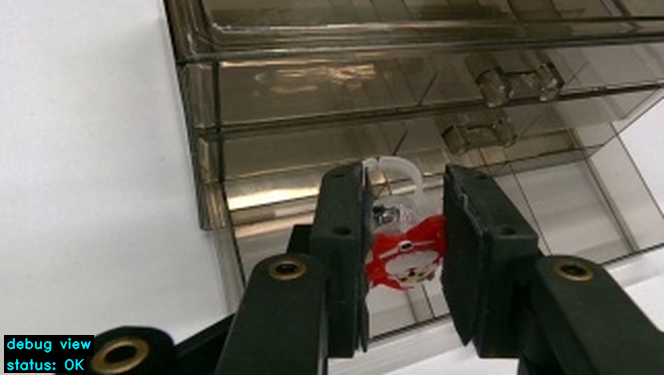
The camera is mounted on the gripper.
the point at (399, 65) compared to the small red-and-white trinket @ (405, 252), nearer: the small red-and-white trinket @ (405, 252)
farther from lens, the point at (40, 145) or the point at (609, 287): the point at (40, 145)
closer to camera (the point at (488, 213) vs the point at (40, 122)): the point at (488, 213)
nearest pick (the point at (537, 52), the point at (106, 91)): the point at (537, 52)
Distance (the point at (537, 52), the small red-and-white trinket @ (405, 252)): 100 millimetres
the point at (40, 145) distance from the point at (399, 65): 163 millimetres
